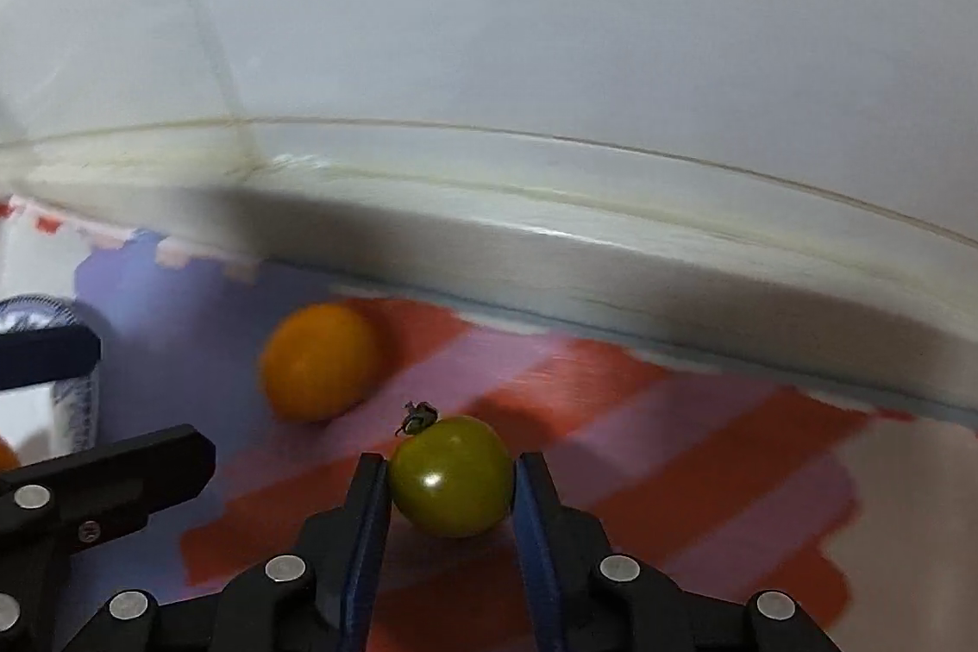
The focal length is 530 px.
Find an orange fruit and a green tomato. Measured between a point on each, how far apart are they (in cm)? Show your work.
Orange fruit: pixel (320, 360), depth ≈ 13.9 cm
Green tomato: pixel (454, 473), depth ≈ 11.0 cm
Offset in the image plane ≈ 4.2 cm
Depth offset = 13.9 − 11.0 = 2.9 cm
Distance = √(offset in the image plane² + depth offset²) = √(4.2² + 2.9²) = 5.1 cm
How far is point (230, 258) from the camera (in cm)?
19.4
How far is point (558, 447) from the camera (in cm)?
13.6
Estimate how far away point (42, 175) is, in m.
0.233
